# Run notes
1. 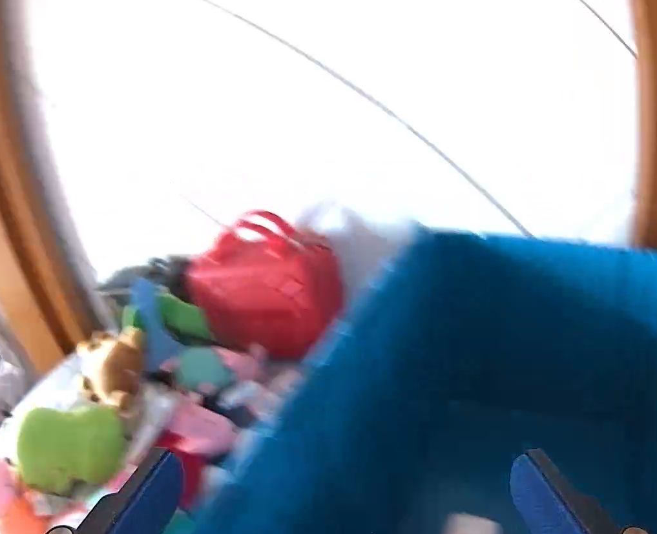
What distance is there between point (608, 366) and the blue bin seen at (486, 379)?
18.7 centimeters

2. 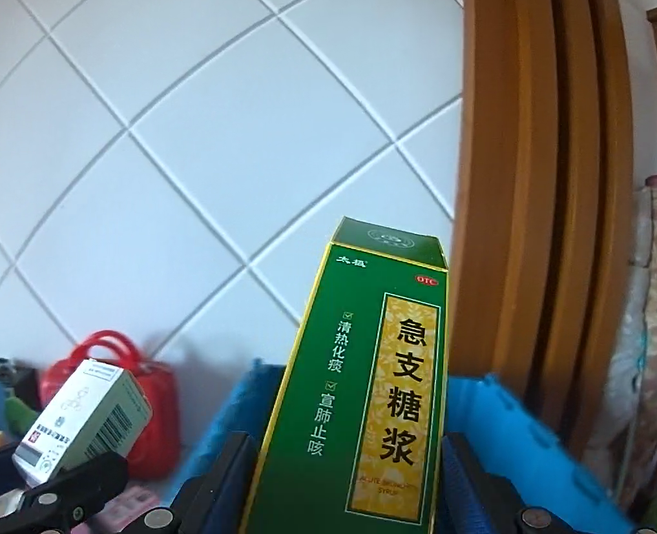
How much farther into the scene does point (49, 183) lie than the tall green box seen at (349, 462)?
63.6 centimeters

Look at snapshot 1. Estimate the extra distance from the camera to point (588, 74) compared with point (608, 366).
8.6 centimeters

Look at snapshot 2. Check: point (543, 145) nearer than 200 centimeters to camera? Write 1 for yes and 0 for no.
1

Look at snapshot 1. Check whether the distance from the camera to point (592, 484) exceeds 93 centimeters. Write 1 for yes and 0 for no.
0

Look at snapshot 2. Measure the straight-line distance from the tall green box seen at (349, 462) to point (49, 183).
94.2 centimeters

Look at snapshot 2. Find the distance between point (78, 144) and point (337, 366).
89.6 centimeters

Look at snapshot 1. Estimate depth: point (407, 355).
42.5 centimeters

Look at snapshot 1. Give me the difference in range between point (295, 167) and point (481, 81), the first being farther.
17.5 centimeters

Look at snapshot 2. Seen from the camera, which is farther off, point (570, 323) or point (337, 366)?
point (570, 323)

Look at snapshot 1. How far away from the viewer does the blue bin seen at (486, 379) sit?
53.8 centimeters

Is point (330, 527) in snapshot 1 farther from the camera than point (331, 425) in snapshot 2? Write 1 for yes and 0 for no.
1

